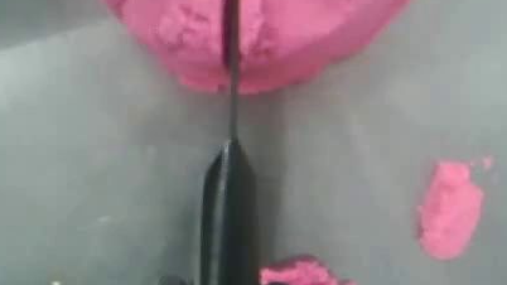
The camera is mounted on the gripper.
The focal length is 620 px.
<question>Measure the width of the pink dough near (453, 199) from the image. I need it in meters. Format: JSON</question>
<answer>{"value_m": 0.013}</answer>
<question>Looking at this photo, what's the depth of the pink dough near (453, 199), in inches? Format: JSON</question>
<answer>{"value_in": 5.4}</answer>
